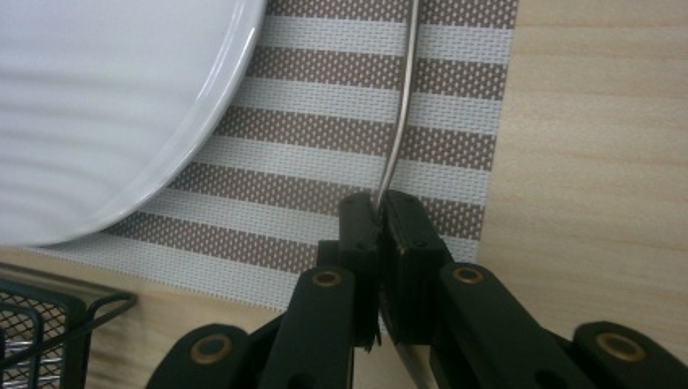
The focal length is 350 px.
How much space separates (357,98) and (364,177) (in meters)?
0.027

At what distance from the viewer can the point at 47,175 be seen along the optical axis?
0.458ft

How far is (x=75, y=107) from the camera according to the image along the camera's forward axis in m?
0.139

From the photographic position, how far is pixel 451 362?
6.8cm

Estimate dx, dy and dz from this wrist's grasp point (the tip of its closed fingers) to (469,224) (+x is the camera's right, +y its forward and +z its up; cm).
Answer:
(3.2, 0.2, -0.3)

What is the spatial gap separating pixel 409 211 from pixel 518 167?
0.049 meters

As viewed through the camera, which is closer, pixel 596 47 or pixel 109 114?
pixel 596 47

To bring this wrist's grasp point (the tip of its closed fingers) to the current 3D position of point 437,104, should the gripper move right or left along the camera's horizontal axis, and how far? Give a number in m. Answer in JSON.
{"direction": "right", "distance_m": 0.022}

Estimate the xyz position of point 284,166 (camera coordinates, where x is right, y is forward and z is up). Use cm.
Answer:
(-2.1, 12.7, 1.1)

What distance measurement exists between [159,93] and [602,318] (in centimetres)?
16.8

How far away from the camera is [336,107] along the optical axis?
0.403 ft

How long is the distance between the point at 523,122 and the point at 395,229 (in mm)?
63

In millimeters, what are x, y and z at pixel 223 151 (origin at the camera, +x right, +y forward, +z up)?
(-45, 132, 16)

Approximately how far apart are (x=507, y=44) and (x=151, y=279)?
0.155 metres

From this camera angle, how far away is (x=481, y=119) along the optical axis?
4.47 inches

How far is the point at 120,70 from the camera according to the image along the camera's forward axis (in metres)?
0.134

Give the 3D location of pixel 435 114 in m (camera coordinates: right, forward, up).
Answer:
(0.030, 0.116, 0.027)

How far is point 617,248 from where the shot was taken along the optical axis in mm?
107

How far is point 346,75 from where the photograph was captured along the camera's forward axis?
12.2 centimetres

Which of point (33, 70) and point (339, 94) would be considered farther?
point (33, 70)

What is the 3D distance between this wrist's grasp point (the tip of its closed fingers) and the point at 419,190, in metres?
0.019

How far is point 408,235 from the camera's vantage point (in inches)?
3.01

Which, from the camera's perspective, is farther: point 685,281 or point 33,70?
point 33,70

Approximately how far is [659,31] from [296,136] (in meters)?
0.116

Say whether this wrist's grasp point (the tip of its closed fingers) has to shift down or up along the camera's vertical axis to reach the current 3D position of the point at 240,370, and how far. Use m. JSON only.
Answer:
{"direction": "down", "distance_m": 0.019}
